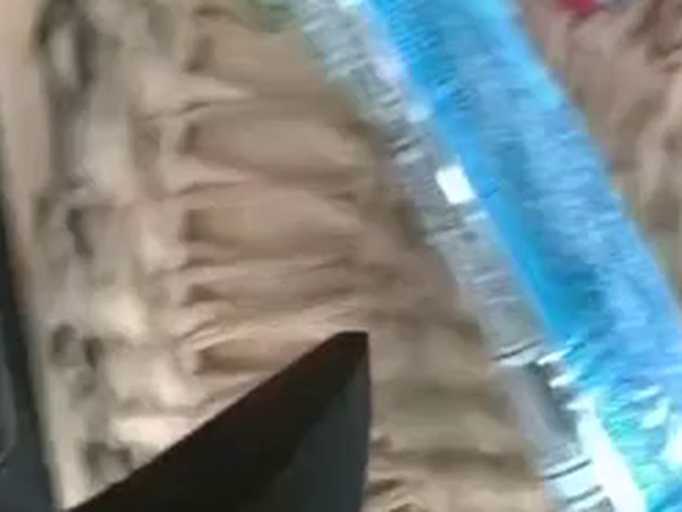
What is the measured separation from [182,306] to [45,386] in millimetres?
41

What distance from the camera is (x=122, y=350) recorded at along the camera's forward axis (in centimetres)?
18.9

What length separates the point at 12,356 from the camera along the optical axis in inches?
7.81

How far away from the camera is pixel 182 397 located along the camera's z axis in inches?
7.37

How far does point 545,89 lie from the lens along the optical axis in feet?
0.445

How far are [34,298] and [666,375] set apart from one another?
0.421ft

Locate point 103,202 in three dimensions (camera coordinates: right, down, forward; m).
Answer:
(-0.045, -0.011, 0.181)

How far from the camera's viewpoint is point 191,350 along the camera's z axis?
0.183 metres

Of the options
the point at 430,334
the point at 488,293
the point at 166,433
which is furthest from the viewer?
the point at 166,433

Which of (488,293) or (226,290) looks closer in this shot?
(488,293)

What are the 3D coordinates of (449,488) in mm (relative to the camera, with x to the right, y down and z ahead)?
(21, 45, 174)

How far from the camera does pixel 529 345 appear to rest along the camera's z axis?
0.132 m

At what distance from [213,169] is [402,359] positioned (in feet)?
0.165

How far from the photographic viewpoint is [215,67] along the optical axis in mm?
165

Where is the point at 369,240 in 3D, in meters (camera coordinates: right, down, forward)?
(0.006, -0.003, 0.165)

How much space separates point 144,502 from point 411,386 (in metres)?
0.106

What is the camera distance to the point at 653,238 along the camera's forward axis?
0.469ft

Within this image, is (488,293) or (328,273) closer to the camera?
(488,293)

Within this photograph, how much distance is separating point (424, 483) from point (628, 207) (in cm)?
6.9

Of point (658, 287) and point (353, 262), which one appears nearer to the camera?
point (658, 287)

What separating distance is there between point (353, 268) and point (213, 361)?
3.6cm

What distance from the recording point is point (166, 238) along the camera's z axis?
7.01 inches

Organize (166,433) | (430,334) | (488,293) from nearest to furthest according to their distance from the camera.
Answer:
(488,293), (430,334), (166,433)
